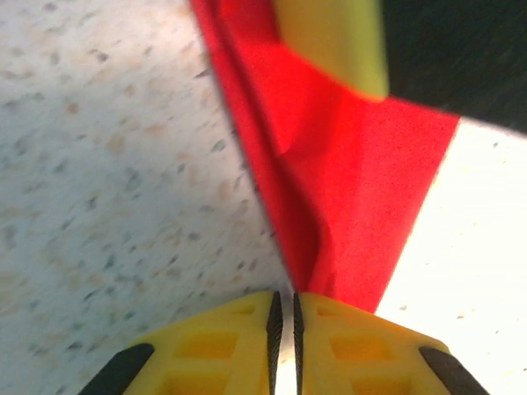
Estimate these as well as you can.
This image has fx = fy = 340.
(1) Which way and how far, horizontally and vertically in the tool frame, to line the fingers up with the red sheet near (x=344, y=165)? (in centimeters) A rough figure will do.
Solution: right by 2 cm, then up by 4 cm
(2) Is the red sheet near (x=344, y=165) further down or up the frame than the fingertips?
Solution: up
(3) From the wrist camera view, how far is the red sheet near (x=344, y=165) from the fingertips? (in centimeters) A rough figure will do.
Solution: about 4 cm
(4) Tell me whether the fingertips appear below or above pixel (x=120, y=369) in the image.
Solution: above
